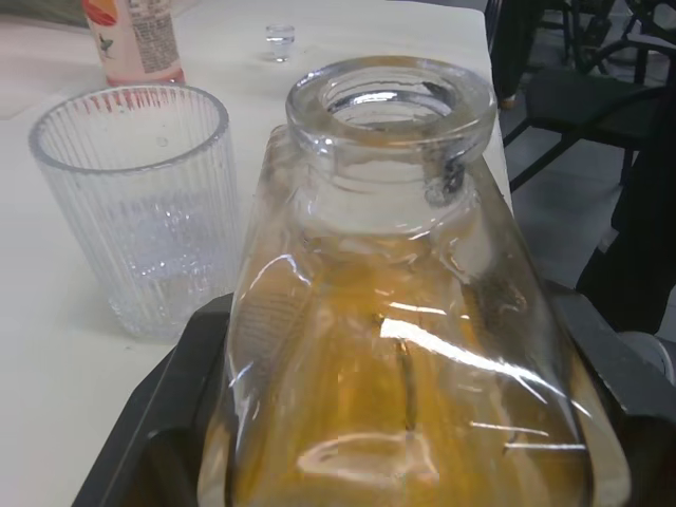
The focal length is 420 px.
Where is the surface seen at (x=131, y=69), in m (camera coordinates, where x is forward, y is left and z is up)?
(0.324, 0.160, 0.142)

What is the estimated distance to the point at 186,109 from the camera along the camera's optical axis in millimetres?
184

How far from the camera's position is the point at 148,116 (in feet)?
0.604

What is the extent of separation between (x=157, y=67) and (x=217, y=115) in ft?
0.689

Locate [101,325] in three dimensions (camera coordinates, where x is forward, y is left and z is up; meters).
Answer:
(0.200, 0.113, -0.036)

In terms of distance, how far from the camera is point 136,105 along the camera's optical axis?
0.591ft

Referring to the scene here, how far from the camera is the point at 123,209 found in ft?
0.479

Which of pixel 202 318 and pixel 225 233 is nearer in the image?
pixel 202 318

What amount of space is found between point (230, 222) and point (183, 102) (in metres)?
0.057

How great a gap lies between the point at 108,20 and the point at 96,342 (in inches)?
9.63

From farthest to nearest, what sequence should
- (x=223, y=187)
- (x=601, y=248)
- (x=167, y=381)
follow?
(x=601, y=248), (x=223, y=187), (x=167, y=381)

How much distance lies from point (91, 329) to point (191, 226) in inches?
3.38

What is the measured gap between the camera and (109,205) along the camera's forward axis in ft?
0.474

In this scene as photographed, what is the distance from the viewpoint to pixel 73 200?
14.6 centimetres

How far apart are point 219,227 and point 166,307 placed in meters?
0.044

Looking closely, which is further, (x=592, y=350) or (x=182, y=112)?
(x=182, y=112)

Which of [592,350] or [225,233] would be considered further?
[225,233]

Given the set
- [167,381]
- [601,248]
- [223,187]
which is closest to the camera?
[167,381]

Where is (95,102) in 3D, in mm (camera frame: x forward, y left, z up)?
(170, 99, 61)

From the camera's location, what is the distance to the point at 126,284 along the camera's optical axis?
0.565 ft

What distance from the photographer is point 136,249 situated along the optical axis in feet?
0.522

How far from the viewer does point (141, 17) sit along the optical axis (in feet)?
1.004
